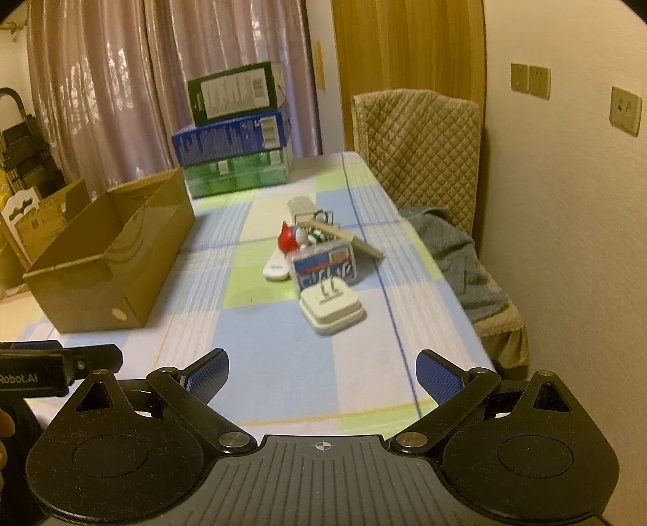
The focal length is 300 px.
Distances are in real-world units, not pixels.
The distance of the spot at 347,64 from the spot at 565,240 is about 779 millimetres.
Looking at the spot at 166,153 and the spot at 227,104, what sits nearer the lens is the spot at 227,104.
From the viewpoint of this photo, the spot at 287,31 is 1221 millimetres away.
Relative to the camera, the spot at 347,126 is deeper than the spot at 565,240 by 243 millimetres.
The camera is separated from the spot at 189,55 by 1201 millimetres.
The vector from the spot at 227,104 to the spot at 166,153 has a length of 1232 millimetres.
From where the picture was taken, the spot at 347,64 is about 717 millimetres away.
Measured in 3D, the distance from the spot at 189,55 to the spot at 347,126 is 1161 millimetres.
